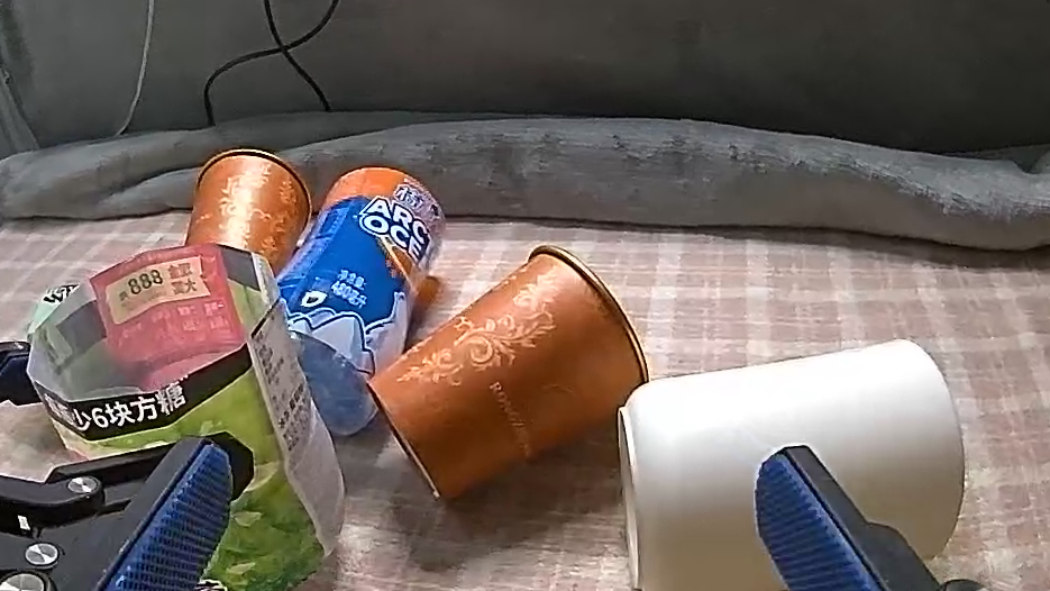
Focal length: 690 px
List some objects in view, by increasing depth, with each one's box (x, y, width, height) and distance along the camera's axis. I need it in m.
orange paper cup: [372, 246, 276, 253]; 0.232 m
orange paper cup: [185, 149, 127, 123]; 0.355 m

